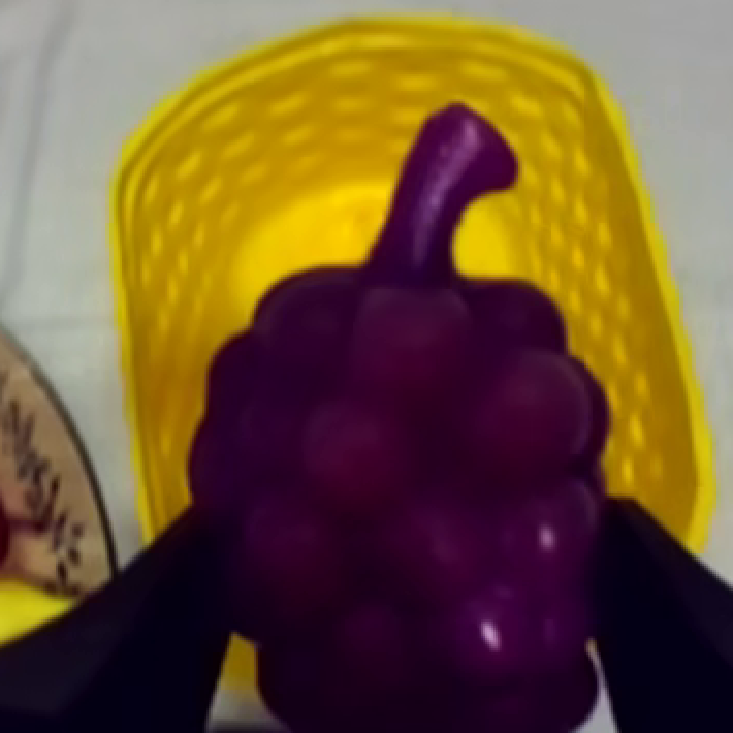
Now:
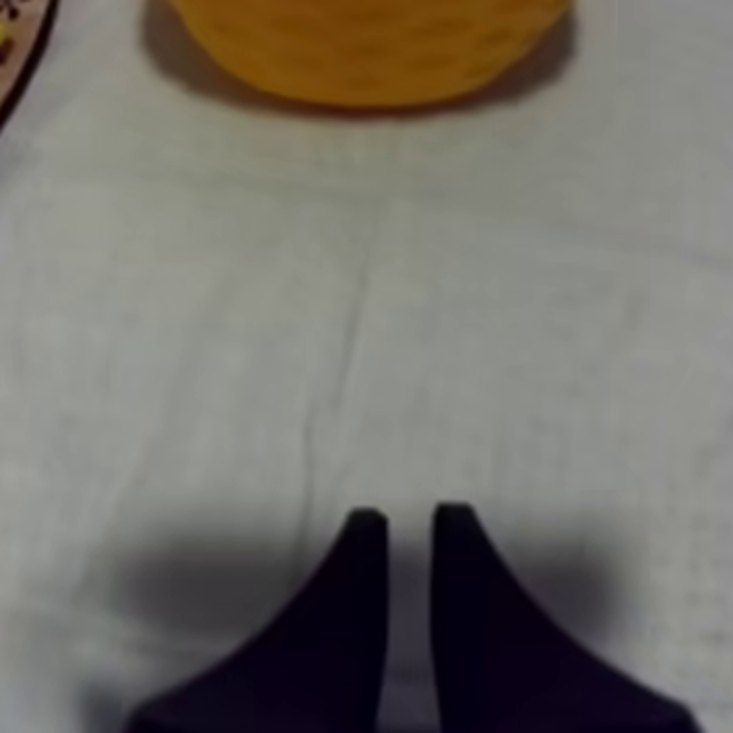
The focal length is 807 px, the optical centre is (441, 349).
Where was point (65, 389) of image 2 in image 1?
out of view
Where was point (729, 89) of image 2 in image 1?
out of view
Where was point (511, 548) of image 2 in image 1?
out of view
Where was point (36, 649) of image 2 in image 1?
out of view
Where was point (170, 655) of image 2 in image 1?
out of view
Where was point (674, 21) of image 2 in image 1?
[723, 378]
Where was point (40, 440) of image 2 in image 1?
out of view
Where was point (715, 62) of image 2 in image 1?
out of view
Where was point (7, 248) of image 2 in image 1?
out of view
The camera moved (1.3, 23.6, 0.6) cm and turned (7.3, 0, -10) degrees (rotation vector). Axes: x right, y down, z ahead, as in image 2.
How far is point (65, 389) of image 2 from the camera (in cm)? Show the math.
Match in image 1: out of view, so can't triangulate
Depth by eye ≈ 25.5 cm
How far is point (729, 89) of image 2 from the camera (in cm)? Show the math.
Match in image 1: out of view, so can't triangulate
Depth by eye ≈ 33.5 cm
